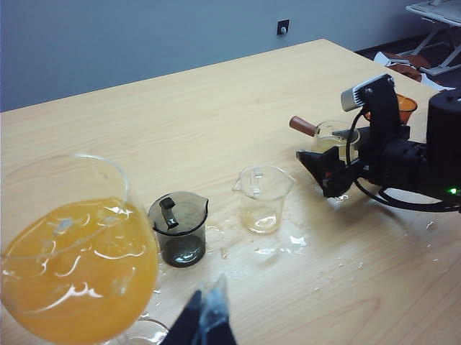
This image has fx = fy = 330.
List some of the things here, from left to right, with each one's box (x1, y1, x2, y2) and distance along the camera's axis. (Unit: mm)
1. wine glass: [1, 154, 158, 344], 165 mm
2. clear glass pitcher: [232, 165, 295, 234], 403 mm
3. black power outlet: [277, 19, 290, 35], 2140 mm
4. clear glass pitcher: [311, 121, 360, 161], 450 mm
5. orange glass cup: [365, 94, 418, 124], 499 mm

